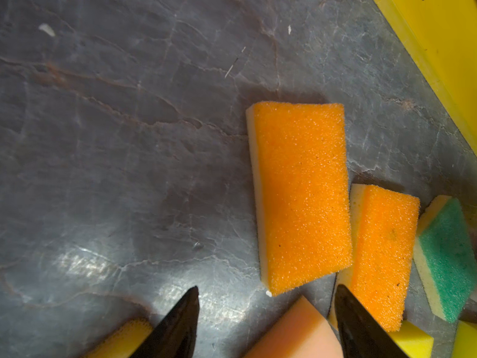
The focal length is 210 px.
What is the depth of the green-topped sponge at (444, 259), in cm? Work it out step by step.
Real size ≈ 12.9 cm
Edges: (430, 204), (459, 313)
Apparent size = √((459 - 430)² + (313 - 204)²) = 113 px
Depth = focal length × real size / apparent size = 210 × 12.9 / 113 = 24.0 cm
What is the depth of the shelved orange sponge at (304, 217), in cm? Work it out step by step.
Real size ≈ 11.3 cm
Edges: (294, 104), (310, 281)
Apparent size = √((310 - 294)² + (281 - 104)²) = 178 px
Depth = focal length × real size / apparent size = 210 × 11.3 / 178 = 13.3 cm
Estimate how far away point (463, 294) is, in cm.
24.0
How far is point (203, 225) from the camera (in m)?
0.132
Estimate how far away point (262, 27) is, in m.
0.141
